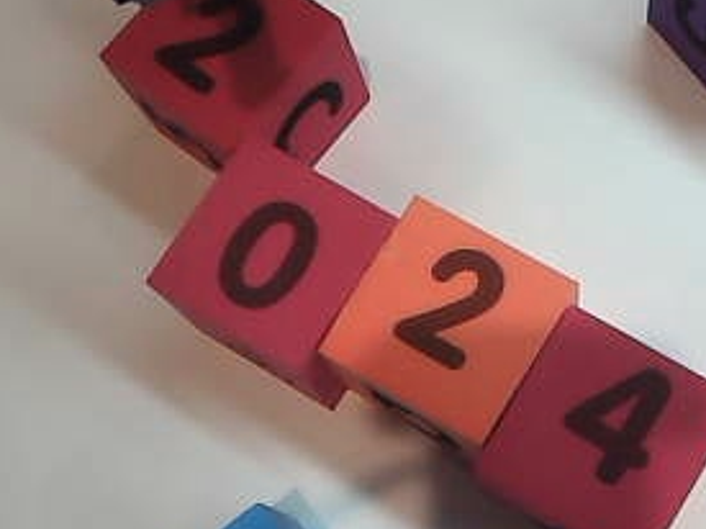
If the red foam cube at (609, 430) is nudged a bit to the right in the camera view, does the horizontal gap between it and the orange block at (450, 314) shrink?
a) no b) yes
a
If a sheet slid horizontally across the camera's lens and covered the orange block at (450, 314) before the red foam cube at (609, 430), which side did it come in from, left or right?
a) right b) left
b
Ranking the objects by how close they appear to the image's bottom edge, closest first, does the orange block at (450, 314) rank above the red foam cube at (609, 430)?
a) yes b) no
b
